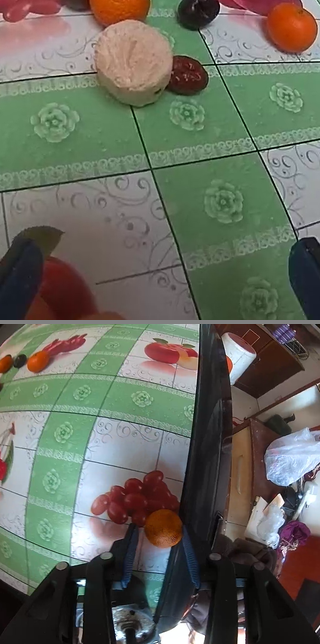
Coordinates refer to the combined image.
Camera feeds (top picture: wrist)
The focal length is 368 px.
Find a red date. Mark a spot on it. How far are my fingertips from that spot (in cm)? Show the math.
Where the fingertips would meet: pixel (163, 237), depth: about 13.1 cm
Red date: pixel (187, 76), depth: about 18.4 cm
Ahead = object depth - fingertip depth = 18.4 - 13.1 = 5.3 cm
Right of the fingertips: about 1.2 cm
Down from the fingertips: about -6.8 cm
Straight-line distance = sqrt(ahead^2 + right^2 + down^2) = sqrt(5.3^2 + 1.2^2 + (-6.8)^2) = 8.7 cm
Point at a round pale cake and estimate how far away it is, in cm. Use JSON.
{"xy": [132, 63], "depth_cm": 15.6}
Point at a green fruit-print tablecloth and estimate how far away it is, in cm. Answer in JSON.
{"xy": [50, 161], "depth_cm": 15.7}
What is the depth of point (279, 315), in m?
0.14
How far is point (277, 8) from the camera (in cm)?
22.3
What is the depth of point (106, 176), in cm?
16.0
